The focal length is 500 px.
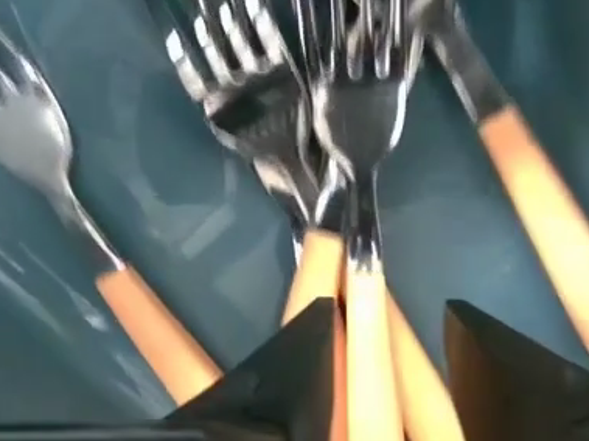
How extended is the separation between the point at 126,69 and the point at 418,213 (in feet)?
0.284

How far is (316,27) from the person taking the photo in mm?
120

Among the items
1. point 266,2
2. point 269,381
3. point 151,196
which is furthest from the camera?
point 151,196

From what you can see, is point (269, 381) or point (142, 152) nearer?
point (269, 381)

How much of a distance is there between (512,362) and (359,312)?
5.4 cm

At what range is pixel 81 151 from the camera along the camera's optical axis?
14.0cm

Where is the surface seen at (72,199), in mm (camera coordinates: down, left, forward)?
(-6, 60, 143)

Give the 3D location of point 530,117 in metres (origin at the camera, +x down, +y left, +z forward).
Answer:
(-0.028, -0.065, 0.132)

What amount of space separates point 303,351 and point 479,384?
30 millimetres

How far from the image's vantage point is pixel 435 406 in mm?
133

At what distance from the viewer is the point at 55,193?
14.1cm

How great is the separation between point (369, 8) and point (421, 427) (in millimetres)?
108

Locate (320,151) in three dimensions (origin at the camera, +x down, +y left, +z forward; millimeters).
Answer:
(-18, -7, 129)

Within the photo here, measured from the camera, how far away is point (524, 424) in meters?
0.064

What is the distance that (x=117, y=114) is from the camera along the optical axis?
0.136 m

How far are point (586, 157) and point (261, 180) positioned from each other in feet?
0.302

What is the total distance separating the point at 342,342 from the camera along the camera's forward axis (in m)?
0.124

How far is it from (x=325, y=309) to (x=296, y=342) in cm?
1.7

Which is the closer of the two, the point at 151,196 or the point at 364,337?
the point at 364,337

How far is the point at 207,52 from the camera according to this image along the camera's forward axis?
125 millimetres

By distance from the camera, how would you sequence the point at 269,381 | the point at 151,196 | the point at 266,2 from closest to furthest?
the point at 269,381
the point at 266,2
the point at 151,196

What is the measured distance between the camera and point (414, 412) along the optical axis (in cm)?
13.3

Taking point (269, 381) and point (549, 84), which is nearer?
point (269, 381)
